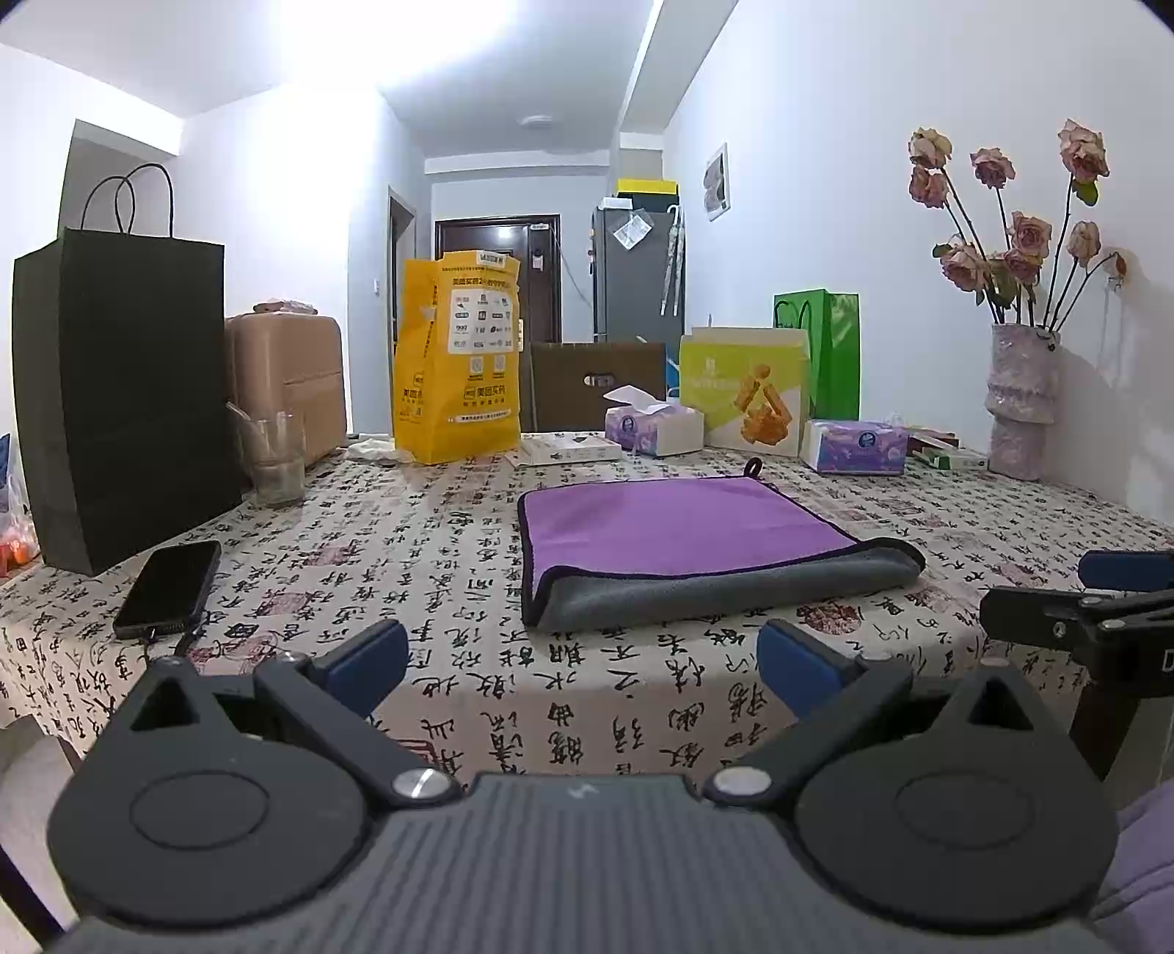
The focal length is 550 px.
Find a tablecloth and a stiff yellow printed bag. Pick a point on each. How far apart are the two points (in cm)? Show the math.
Tablecloth: pixel (412, 558), depth ≈ 42.9 cm
Stiff yellow printed bag: pixel (457, 360), depth ≈ 74.1 cm
Offset in the image plane ≈ 23.9 cm
Depth offset = 74.1 - 42.9 = 31.2 cm
Distance = √(offset in the image plane² + depth offset²) = √(23.9² + 31.2²) = 39.3 cm
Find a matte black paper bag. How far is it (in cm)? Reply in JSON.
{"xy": [122, 390], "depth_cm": 37.8}
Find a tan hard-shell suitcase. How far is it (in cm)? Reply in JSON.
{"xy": [290, 382], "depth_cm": 65.6}
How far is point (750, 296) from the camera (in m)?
2.171
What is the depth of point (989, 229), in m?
0.755
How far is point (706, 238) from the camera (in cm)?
270.4
